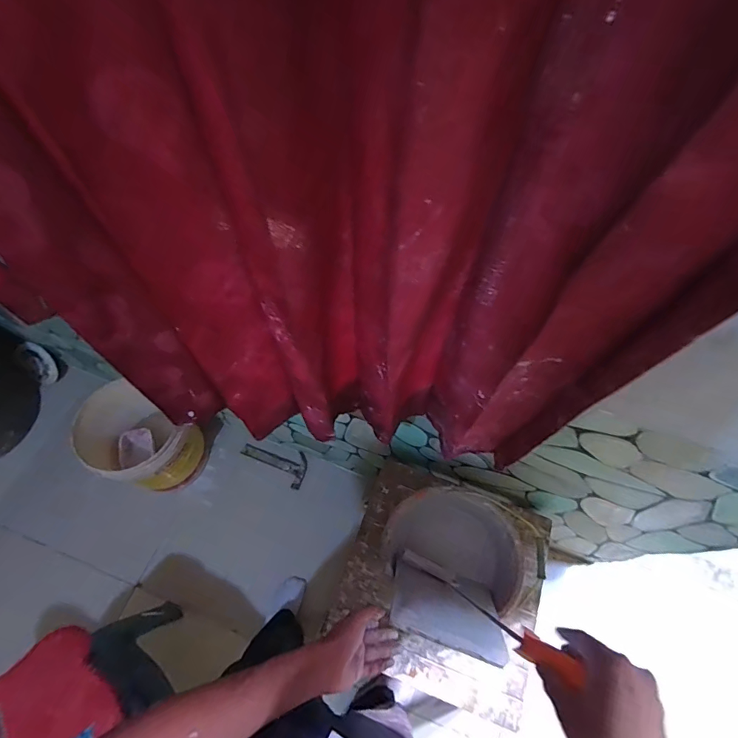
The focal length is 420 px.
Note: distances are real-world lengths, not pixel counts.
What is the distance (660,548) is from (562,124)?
1152 mm

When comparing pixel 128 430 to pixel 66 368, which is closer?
pixel 128 430

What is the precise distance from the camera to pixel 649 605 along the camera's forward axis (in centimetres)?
140.6

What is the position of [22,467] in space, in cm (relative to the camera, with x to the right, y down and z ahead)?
(-127.5, 36.3, 154.6)

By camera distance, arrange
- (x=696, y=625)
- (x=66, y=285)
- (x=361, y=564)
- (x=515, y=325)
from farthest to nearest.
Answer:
(x=696, y=625)
(x=361, y=564)
(x=66, y=285)
(x=515, y=325)

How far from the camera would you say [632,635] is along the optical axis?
55.85 inches

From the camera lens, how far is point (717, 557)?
1.398m

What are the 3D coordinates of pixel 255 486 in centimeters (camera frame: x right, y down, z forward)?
(-41.6, 43.2, 153.8)

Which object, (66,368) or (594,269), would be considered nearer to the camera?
(594,269)

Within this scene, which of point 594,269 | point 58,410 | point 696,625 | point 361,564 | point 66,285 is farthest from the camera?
point 58,410

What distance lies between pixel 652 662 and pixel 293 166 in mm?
1784

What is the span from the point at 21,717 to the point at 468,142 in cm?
114.7

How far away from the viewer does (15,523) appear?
1.497m

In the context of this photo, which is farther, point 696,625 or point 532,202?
point 696,625

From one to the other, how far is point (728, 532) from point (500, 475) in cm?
44.1

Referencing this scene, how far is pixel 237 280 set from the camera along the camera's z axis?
18.16 inches

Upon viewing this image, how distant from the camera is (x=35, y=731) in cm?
75.5

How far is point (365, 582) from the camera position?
98.8 cm

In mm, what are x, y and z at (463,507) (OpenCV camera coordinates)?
(197, 290, 878)

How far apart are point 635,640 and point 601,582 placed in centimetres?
18.5

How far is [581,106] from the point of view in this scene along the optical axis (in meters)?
0.230

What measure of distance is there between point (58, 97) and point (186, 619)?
1559 mm

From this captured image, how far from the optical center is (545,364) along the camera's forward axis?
1.469ft
